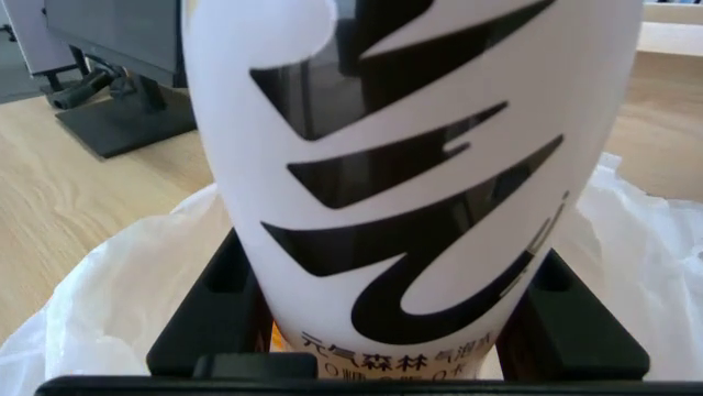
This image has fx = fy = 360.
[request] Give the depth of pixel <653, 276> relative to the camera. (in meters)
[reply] 0.173 meters.
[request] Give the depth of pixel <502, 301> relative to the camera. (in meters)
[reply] 0.071 meters.
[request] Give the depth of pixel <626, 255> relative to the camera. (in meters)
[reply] 0.187 meters.
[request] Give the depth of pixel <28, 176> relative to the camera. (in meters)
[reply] 0.457 meters.
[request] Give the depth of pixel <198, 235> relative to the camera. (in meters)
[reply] 0.221 meters.
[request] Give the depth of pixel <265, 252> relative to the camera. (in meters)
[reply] 0.067 meters.
